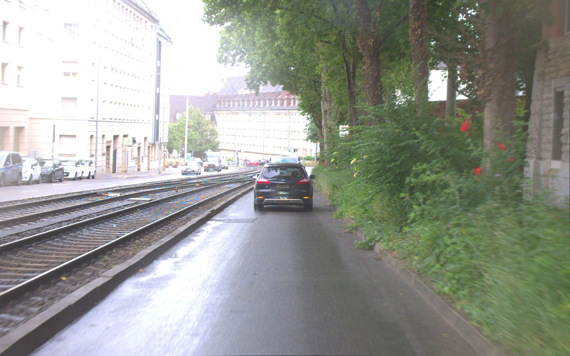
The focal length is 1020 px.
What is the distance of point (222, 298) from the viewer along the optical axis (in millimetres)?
11285

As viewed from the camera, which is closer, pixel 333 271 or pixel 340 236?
pixel 333 271

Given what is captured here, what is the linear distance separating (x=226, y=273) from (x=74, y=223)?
34.0 ft

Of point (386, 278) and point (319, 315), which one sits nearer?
point (319, 315)

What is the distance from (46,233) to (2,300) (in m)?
8.53

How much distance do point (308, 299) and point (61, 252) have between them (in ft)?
24.0

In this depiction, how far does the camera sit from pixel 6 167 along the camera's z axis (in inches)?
2005

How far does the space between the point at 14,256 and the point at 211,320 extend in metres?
6.97

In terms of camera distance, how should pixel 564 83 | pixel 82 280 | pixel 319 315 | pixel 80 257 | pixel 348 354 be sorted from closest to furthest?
pixel 348 354 < pixel 319 315 < pixel 82 280 < pixel 80 257 < pixel 564 83

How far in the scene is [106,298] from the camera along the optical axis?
10.9 metres

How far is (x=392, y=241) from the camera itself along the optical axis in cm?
1600

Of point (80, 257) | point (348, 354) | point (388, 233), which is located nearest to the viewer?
point (348, 354)

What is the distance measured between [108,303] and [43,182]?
48157 millimetres

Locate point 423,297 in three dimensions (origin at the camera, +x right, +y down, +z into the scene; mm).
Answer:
(1588, 1380, 11478)

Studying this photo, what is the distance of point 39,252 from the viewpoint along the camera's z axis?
55.6 feet

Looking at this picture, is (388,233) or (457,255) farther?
(388,233)

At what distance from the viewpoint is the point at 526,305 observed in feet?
22.1

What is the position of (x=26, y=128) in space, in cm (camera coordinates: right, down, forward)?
(-1852, -325, 7341)

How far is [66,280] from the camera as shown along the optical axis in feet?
42.9

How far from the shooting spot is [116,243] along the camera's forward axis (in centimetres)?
1952

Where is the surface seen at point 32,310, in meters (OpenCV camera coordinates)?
(-2.62, 1.41, 10.63)

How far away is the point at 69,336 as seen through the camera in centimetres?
887

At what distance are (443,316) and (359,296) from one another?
1705 millimetres
